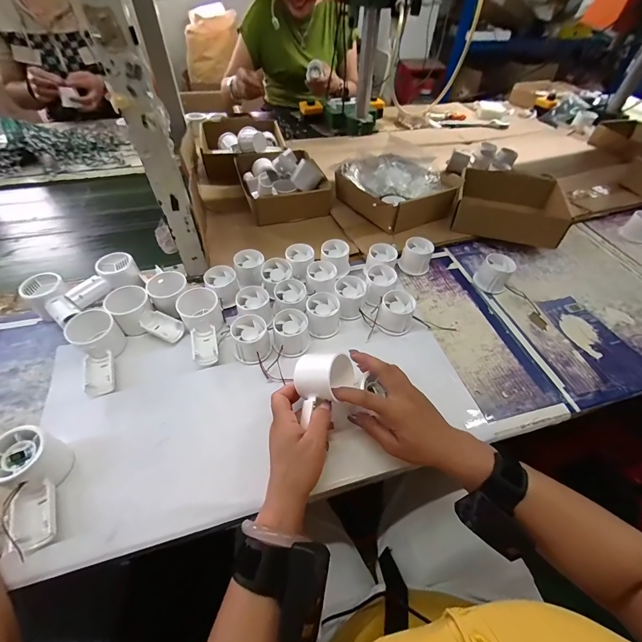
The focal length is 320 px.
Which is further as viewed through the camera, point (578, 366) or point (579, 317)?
point (579, 317)

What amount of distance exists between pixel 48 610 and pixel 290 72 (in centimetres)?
152.7

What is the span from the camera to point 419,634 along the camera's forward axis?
0.241 meters

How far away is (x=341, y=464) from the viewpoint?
1.317ft

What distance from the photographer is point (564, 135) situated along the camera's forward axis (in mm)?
1103

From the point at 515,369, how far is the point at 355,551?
0.374 meters

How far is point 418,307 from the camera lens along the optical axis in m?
0.558

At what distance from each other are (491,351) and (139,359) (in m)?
0.539

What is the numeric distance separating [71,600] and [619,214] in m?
1.352

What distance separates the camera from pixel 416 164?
73.7 centimetres

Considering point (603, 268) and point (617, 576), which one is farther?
point (603, 268)

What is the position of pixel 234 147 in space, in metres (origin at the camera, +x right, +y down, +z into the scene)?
(-0.221, -0.446, 0.829)

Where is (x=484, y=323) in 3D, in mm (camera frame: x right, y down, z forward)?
(275, 4, 544)

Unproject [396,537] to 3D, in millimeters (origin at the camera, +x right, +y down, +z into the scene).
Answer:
(113, 324, 485)

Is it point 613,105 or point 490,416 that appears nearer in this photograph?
point 490,416

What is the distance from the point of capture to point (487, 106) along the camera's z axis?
1.266m

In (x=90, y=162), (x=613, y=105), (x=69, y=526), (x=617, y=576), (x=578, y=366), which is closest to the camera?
(x=617, y=576)

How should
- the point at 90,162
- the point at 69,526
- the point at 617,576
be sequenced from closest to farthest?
the point at 617,576
the point at 69,526
the point at 90,162

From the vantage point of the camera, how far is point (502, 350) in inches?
20.12

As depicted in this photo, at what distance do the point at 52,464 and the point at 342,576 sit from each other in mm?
394

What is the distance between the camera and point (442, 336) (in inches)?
20.57

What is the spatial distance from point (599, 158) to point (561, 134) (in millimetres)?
214

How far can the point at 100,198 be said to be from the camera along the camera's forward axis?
2.731ft
